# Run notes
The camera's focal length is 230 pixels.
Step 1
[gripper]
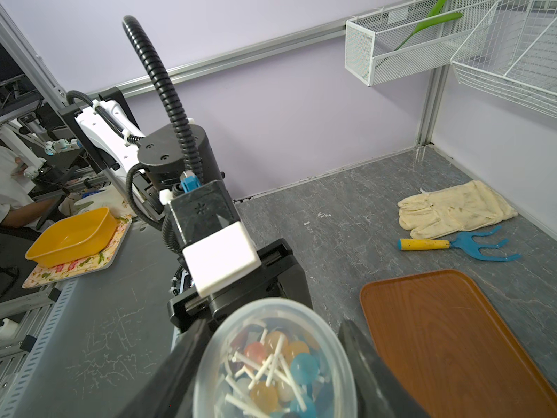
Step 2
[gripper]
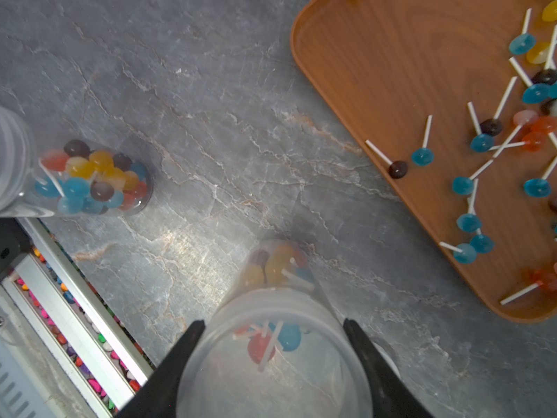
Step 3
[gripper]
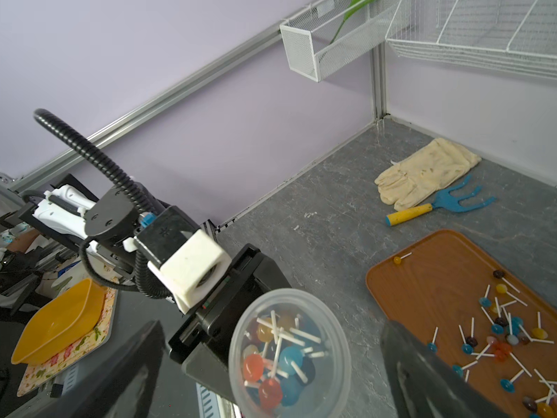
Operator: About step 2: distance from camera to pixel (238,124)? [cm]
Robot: Approx. 22 cm
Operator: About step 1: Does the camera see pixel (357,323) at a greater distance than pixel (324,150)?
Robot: No
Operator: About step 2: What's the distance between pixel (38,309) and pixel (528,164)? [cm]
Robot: Approx. 47 cm
